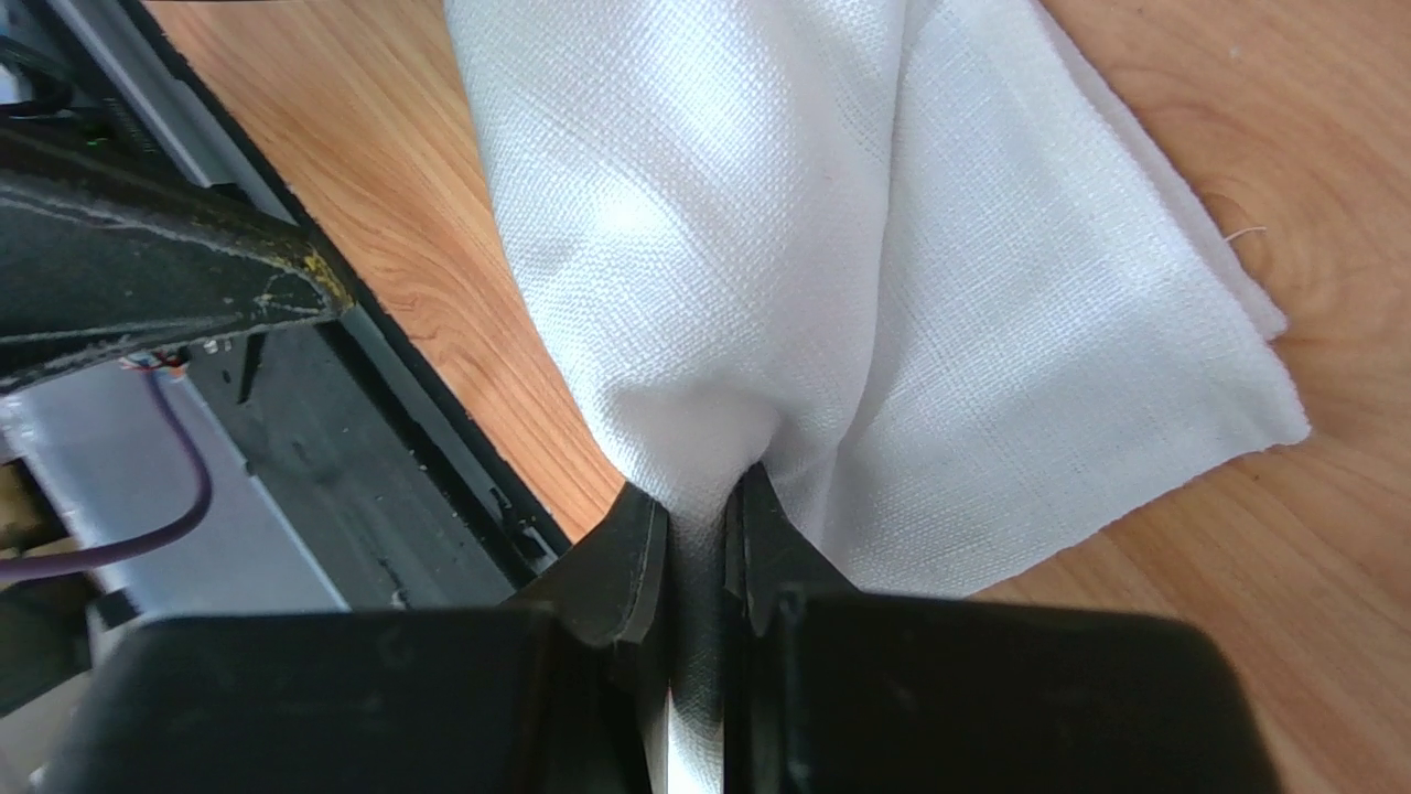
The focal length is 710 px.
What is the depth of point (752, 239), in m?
0.105
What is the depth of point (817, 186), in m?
0.107
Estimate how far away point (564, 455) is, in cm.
20.2
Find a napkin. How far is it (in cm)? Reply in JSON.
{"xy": [828, 215], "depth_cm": 10.9}
